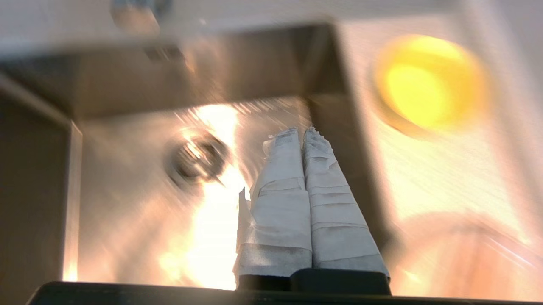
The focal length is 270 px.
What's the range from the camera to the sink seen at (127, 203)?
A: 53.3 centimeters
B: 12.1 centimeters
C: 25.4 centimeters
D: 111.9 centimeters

A

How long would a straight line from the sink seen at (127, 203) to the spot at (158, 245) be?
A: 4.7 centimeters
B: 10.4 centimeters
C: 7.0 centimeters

B

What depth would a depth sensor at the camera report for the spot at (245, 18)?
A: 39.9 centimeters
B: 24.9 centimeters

A

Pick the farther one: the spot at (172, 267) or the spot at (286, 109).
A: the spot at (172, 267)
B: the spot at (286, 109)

B

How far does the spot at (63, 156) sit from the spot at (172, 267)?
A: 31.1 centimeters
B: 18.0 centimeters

A

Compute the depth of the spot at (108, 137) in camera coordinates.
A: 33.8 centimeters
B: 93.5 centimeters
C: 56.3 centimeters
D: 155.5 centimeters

C

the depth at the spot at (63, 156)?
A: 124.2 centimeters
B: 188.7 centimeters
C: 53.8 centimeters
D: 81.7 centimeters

C

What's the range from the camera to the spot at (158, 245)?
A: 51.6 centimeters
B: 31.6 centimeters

A

